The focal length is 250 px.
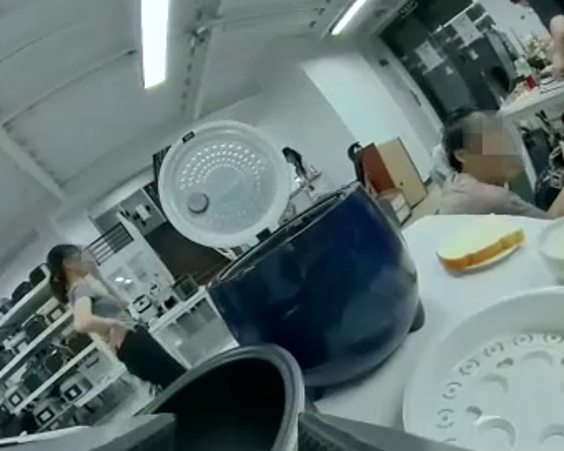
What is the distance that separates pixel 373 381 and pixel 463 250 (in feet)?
0.84

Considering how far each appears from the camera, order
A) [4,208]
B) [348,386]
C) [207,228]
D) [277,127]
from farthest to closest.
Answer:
[277,127] > [4,208] > [207,228] > [348,386]

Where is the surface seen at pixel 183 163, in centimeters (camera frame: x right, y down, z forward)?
(-19.9, -13.5, 50.6)

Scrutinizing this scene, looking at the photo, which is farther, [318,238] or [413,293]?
[413,293]

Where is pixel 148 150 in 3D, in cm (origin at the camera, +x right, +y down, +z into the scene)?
(-170.2, -106.5, 308.3)

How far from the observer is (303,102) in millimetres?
3534

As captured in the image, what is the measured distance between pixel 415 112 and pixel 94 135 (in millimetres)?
4702

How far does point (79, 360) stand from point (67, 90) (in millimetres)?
2619

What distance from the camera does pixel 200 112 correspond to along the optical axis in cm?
349.4

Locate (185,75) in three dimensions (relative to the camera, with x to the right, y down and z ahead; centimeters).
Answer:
(-104.5, -182.0, 275.3)

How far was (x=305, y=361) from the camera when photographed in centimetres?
25.6

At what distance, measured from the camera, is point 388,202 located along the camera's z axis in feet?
9.53

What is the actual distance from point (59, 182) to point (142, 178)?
264.4cm

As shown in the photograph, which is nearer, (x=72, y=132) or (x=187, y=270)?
(x=72, y=132)

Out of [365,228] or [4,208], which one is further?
[4,208]

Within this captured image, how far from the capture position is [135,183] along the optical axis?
492.0cm

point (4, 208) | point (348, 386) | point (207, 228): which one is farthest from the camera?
point (4, 208)

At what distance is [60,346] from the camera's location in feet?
5.99

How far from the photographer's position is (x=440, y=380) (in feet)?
0.69

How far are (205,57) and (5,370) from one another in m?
4.04

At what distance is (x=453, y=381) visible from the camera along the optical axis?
20.6 centimetres

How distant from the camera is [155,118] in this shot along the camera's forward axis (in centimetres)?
306.5

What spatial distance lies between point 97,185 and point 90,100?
1.14 meters
